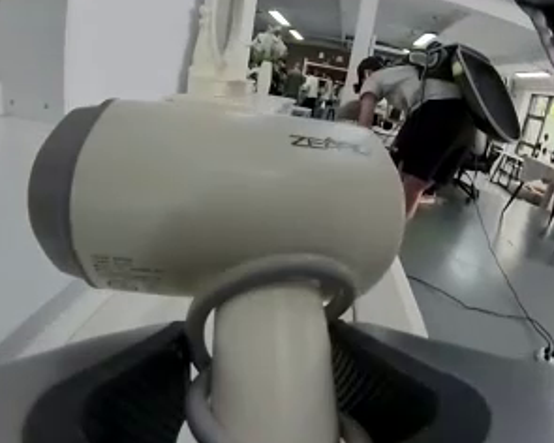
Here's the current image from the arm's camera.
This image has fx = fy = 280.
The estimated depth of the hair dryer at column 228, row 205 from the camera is 0.073 metres.
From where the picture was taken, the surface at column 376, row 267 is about 0.087 metres away.
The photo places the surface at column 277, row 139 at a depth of 0.079 metres.
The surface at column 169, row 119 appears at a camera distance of 0.075 metres.
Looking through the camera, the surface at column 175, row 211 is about 0.071 metres away.
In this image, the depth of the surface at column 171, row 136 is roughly 0.072 metres.
